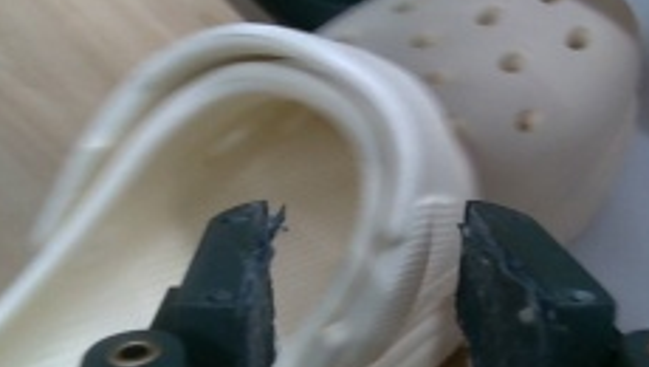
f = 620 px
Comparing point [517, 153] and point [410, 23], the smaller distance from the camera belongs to point [517, 153].
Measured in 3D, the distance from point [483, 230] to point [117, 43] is 26.8 centimetres.
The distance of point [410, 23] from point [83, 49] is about 19.0 centimetres.
